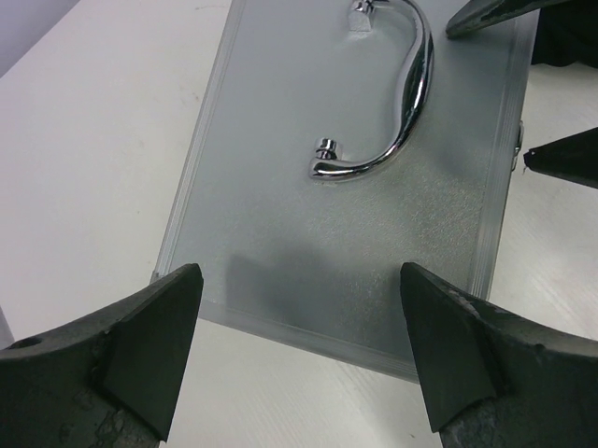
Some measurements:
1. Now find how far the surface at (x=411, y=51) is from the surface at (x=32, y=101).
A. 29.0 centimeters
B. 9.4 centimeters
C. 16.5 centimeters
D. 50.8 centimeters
D.
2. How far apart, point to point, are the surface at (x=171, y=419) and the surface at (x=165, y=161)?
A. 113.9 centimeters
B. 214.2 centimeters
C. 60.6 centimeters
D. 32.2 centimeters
D.
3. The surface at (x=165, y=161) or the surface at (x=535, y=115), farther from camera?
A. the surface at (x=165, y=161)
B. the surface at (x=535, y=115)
A.
